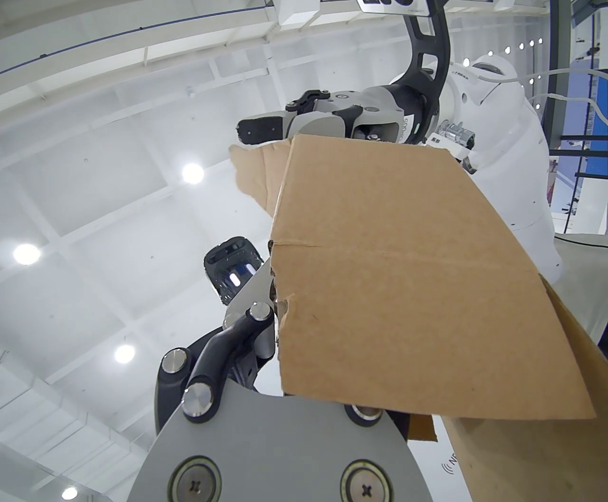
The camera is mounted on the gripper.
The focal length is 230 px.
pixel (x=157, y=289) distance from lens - 4029 mm
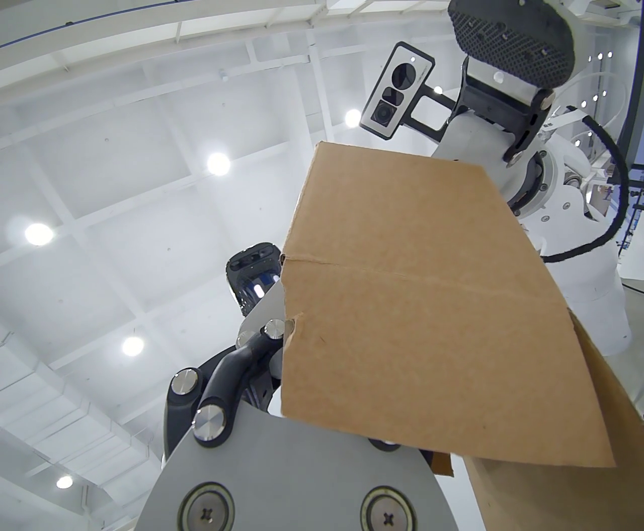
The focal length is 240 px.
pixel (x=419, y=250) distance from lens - 63 mm
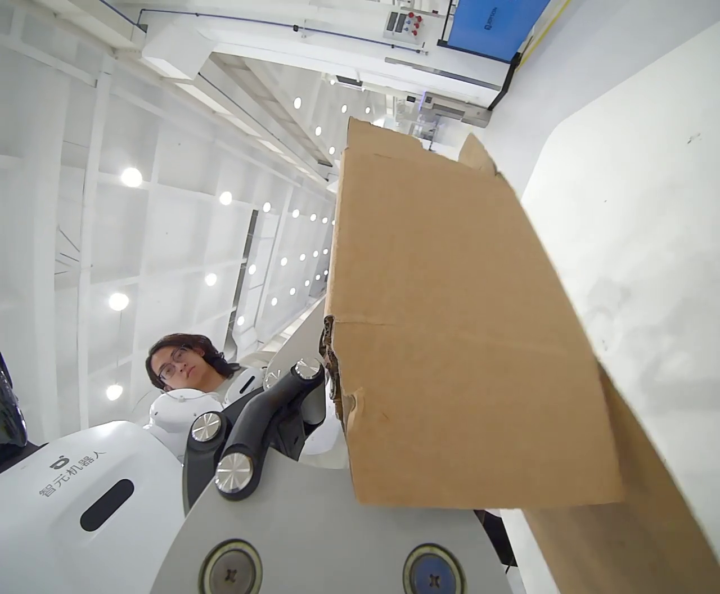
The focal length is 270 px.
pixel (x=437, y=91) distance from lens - 3066 mm
